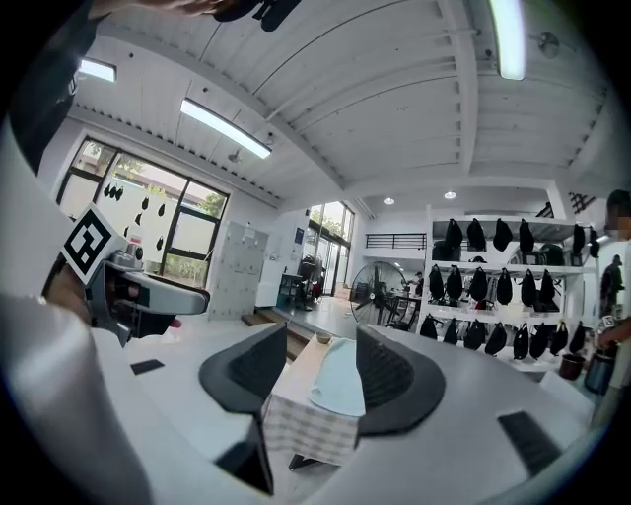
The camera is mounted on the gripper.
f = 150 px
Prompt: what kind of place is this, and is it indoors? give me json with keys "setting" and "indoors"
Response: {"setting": "large white workshop-like room", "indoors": true}

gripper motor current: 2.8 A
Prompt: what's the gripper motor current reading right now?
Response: the gripper motor current is 2.8 A.

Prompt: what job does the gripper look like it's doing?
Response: handling or folding a cloth, it seems

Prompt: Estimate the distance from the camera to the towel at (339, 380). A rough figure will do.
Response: The camera sees the towel at (339, 380) at a depth of 0.5 metres.

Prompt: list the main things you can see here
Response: gripper jaws, light blue cloth, checkered cloth, big fan, shelves with hanging black items, windows, ceiling lights, people

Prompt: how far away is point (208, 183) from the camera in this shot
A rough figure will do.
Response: Point (208, 183) appears at a camera distance of 2.7 metres.

